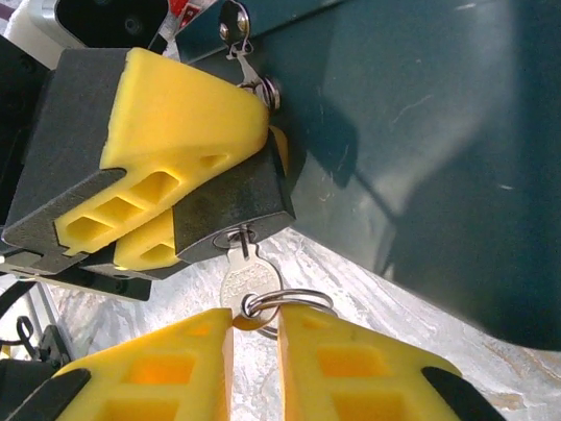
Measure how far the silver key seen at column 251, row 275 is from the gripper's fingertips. I'd put it at 1.7 cm.
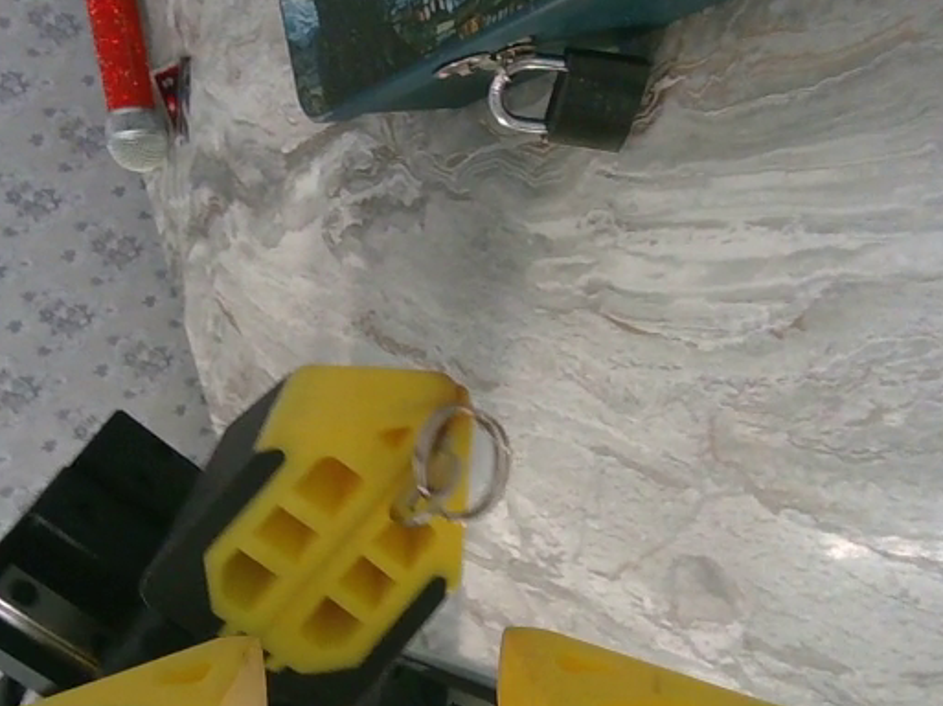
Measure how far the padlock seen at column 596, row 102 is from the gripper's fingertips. I'd put it at 21.3 cm.
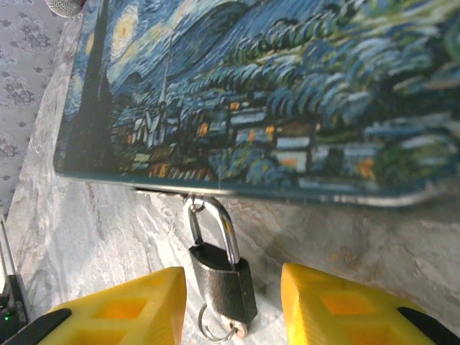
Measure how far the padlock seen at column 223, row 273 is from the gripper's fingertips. I'd put it at 2.0 cm.
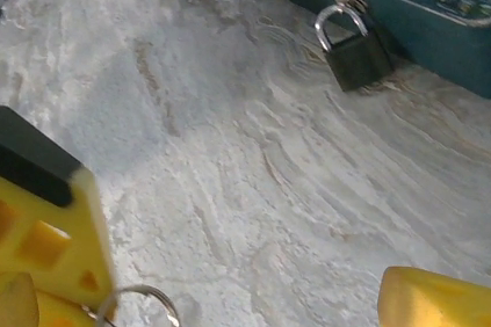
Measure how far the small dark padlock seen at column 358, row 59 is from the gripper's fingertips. I'd put it at 19.8 cm.
